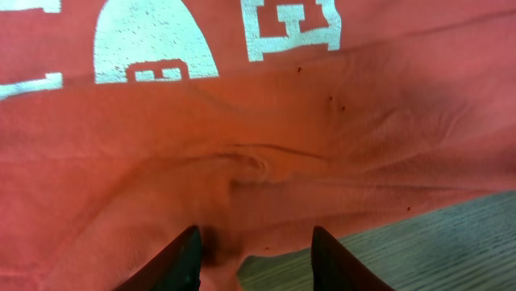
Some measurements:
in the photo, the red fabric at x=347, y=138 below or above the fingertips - above
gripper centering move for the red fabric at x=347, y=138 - right: 0.050 m / up: 0.012 m
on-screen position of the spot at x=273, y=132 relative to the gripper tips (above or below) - above
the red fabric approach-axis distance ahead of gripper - 0.061 m
